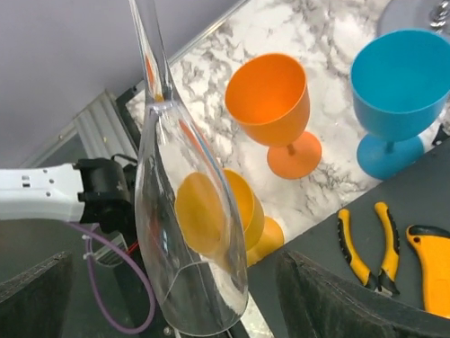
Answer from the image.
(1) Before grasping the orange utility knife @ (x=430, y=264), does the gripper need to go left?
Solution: No.
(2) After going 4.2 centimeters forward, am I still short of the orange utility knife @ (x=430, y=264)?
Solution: Yes.
